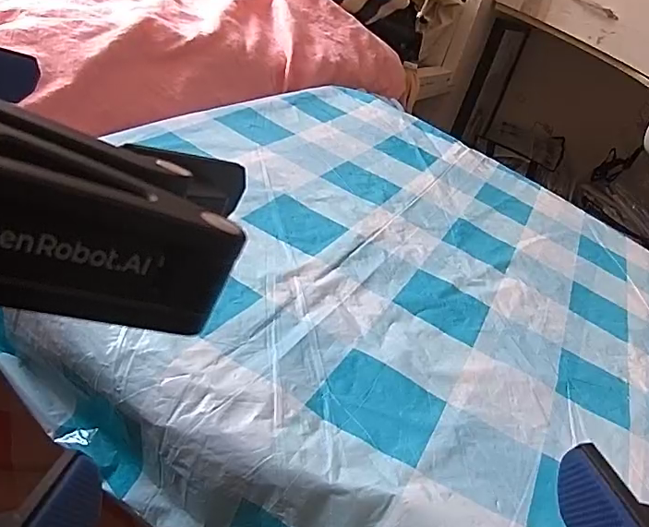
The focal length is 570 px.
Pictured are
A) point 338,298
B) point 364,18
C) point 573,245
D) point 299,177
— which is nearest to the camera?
point 338,298

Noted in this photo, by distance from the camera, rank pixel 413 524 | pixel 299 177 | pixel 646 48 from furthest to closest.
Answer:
pixel 646 48
pixel 299 177
pixel 413 524

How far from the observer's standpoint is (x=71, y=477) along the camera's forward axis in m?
0.093

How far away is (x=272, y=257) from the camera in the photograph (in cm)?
33.3

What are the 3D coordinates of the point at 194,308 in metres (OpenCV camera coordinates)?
(-0.021, 0.007, 0.090)

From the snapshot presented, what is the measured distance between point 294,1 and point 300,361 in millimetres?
633

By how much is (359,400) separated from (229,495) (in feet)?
0.246

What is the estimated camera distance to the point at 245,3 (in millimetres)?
678

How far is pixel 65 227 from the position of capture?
0.241 feet

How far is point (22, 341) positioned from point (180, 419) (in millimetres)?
114

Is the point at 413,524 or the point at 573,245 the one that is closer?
the point at 413,524

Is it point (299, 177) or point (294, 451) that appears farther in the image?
point (299, 177)

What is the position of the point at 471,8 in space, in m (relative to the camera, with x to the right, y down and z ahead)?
(0.321, -0.566, 1.139)

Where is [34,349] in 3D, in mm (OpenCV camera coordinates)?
(-149, 42, 263)

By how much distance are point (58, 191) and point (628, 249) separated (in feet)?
1.946

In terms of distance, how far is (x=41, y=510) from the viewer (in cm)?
8.1

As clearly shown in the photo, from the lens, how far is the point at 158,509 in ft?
0.782

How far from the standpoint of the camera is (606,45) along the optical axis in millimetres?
1090

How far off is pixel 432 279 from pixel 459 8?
98.2cm

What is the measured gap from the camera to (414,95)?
96.1 cm

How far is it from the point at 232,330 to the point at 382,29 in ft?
2.704

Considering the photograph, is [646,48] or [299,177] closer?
[299,177]

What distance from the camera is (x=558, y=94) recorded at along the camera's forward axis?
64.33 inches
